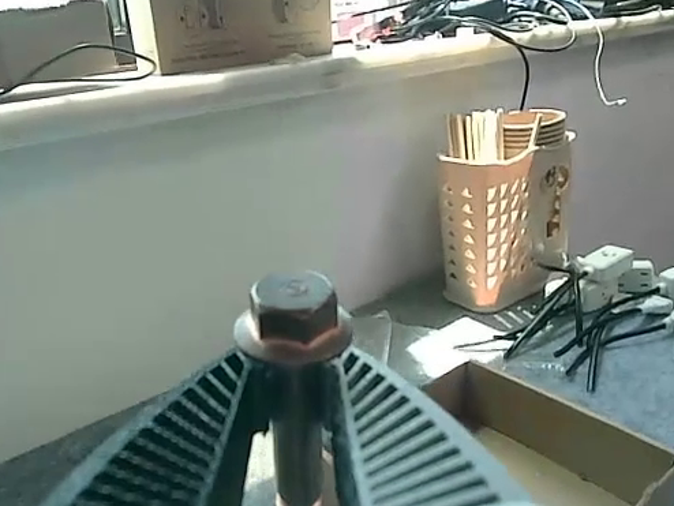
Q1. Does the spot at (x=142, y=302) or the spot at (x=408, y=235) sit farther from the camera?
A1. the spot at (x=408, y=235)

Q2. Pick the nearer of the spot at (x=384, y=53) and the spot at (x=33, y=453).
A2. the spot at (x=33, y=453)

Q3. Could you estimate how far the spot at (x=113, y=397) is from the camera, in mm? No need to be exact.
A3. around 523 millimetres

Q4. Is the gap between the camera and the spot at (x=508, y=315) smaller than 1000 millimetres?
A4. yes

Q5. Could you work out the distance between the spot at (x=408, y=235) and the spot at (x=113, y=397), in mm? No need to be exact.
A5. around 360 millimetres

